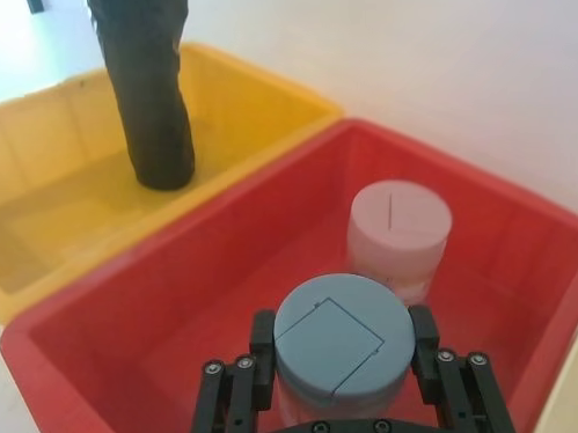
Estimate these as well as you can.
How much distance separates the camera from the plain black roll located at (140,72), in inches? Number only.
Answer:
11.0
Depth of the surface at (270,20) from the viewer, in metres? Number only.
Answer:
0.423
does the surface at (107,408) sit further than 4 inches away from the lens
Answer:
yes
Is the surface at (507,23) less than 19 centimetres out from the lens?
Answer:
no
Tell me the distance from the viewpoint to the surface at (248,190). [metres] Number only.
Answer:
0.259
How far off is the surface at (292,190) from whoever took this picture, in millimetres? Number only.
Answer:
290
